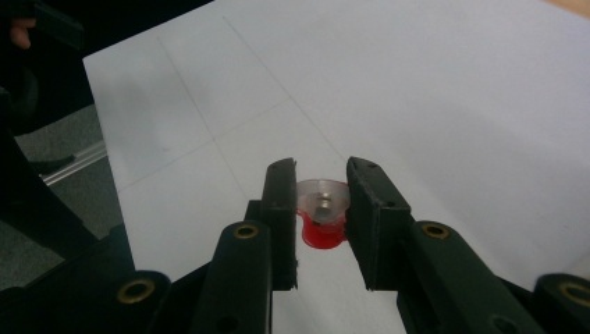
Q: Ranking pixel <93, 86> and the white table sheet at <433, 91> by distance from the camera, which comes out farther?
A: pixel <93, 86>
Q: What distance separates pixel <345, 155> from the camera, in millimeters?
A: 274 mm
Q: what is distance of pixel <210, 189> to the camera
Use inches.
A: 10.9 in
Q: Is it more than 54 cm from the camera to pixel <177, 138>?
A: no
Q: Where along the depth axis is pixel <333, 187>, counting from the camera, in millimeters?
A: 102 mm
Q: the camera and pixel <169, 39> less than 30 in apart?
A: yes
